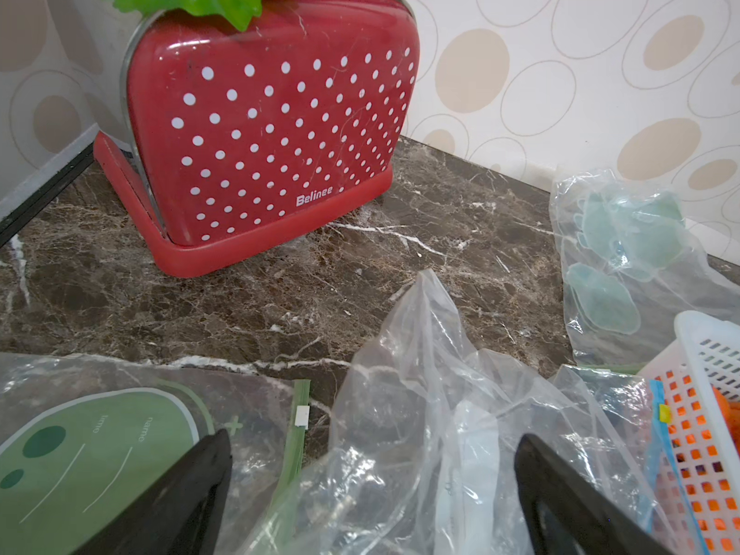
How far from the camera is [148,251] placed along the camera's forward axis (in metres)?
0.284

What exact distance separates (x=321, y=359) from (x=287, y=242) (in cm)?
12.5

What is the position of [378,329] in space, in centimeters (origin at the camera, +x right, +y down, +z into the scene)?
(0.8, 4.8, 30.7)

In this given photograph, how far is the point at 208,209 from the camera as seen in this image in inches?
9.19

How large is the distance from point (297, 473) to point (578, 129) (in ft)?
1.958

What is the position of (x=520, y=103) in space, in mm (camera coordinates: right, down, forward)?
(235, -254, 485)

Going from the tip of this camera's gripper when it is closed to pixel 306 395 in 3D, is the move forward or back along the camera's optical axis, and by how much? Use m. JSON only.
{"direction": "forward", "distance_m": 0.158}

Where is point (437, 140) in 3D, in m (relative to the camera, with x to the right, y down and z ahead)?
(0.117, -0.223, 0.539)

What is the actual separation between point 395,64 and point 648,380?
33.0 centimetres

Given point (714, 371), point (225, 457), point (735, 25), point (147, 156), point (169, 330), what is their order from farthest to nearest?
point (735, 25) > point (714, 371) > point (169, 330) > point (147, 156) > point (225, 457)

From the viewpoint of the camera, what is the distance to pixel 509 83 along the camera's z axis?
467 millimetres

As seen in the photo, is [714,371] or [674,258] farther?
[674,258]

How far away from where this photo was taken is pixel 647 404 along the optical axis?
0.262 metres

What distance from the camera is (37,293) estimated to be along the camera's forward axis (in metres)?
0.241

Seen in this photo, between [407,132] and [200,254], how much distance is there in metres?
0.406

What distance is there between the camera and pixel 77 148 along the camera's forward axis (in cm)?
35.9

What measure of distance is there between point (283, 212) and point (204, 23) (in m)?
0.146

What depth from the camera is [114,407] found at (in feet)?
0.696

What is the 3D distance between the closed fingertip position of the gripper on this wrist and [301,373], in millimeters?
181

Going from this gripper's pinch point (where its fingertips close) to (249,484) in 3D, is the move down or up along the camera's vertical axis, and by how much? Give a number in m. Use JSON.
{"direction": "down", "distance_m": 0.085}

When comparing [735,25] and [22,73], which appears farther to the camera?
[735,25]

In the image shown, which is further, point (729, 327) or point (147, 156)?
point (729, 327)

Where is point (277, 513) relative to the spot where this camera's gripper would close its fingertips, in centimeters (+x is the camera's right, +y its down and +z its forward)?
(-6.2, 9.8, 11.3)

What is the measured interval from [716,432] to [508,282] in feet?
0.690

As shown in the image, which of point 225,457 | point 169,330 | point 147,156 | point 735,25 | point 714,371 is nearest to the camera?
point 225,457

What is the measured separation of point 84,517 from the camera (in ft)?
0.612

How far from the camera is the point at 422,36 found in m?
0.438
